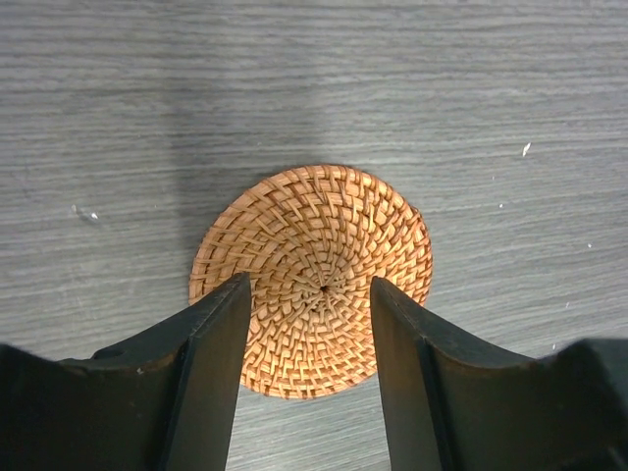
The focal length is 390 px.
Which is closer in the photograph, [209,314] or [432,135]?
[209,314]

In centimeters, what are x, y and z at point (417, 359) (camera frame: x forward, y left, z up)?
(7.8, -2.1, -2.5)

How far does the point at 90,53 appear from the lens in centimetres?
11.9

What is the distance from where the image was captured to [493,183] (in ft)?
0.585

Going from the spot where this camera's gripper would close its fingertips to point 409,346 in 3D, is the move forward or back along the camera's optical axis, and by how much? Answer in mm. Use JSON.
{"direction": "back", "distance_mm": 65}

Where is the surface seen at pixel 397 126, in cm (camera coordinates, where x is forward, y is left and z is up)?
(15.6, -3.4, 4.5)

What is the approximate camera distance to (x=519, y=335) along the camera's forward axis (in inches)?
8.43

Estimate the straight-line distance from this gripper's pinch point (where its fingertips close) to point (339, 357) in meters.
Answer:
0.045

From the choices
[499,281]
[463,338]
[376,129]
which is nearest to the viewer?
[463,338]

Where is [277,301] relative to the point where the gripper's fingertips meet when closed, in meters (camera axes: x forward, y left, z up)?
(0.007, 0.013, -0.009)

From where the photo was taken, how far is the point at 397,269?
166 mm

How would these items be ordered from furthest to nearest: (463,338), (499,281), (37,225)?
(499,281) → (37,225) → (463,338)

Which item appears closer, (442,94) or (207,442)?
(207,442)

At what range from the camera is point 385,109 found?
153 millimetres

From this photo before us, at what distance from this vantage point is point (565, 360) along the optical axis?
0.039 metres

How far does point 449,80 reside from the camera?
157mm

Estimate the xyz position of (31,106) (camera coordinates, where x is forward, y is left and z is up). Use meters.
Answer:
(0.119, 0.089, 0.041)

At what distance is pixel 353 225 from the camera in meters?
0.155

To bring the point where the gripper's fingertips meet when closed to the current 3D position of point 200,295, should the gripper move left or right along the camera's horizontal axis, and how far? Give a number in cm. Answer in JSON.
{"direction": "left", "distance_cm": 4.2}

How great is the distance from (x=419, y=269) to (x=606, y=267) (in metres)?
0.131

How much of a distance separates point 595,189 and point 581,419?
0.674 ft

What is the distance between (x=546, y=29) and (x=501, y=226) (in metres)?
0.087

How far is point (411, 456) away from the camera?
86mm

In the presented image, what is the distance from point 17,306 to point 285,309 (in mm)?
97

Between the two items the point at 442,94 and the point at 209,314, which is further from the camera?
the point at 442,94

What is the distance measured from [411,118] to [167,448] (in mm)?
140

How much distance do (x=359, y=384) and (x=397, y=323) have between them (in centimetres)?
10.7
